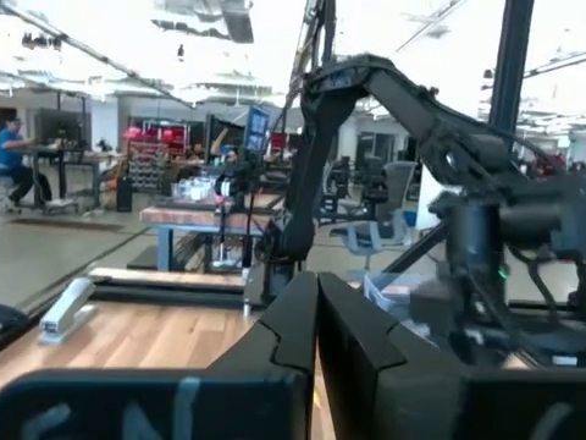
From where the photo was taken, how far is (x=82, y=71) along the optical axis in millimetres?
4874

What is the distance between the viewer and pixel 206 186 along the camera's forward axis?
2.01m

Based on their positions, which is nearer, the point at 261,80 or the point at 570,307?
the point at 570,307

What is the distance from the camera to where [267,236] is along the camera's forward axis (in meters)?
0.70

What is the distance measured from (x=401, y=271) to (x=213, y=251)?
7.212 feet

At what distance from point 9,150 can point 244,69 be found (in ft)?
10.03

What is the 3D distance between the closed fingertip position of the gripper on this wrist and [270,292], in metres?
0.61

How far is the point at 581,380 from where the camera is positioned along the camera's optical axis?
0.04 metres

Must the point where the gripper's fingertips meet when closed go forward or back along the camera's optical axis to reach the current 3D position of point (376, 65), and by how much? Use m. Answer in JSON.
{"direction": "forward", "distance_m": 0.454}

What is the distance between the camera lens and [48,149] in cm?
478.7

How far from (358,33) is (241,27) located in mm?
1382

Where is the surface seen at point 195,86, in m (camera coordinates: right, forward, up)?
(-1.247, 5.050, 1.711)

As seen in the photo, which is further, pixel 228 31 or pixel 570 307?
pixel 228 31

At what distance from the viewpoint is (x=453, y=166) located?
439 mm

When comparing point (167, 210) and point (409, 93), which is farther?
point (167, 210)

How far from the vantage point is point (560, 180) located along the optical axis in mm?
369

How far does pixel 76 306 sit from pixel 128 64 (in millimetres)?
5006

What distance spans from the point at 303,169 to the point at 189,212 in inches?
46.18

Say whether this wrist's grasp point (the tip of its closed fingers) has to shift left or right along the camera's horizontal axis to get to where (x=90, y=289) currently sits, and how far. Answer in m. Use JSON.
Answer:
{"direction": "left", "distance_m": 0.339}

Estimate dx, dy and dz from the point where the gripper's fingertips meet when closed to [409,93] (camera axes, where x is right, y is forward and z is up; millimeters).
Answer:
(144, 410, 185)

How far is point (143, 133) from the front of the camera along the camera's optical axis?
5.03m

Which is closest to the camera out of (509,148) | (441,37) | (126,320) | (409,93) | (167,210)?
(509,148)

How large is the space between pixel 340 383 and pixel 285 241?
597mm

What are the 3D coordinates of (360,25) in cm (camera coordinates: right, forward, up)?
(76.7, 450.9, 221.3)

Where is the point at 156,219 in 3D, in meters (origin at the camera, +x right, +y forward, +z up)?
(-0.593, 1.707, 0.002)

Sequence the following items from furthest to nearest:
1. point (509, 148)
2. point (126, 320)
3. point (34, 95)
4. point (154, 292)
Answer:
point (34, 95) → point (154, 292) → point (126, 320) → point (509, 148)

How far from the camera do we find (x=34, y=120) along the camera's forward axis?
4.79 metres
